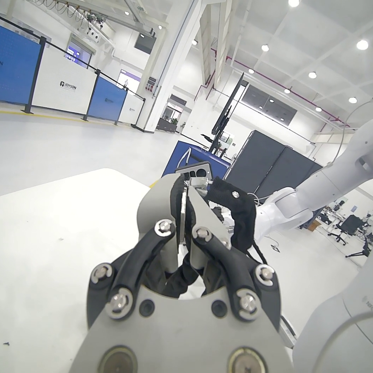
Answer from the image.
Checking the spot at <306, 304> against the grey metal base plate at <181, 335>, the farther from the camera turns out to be the spot at <306, 304>.
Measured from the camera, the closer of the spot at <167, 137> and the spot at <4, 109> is the spot at <4, 109>.
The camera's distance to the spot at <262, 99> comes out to 6.2 m.
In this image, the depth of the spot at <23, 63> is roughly 2.2 m.
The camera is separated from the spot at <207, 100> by 6.7 m.
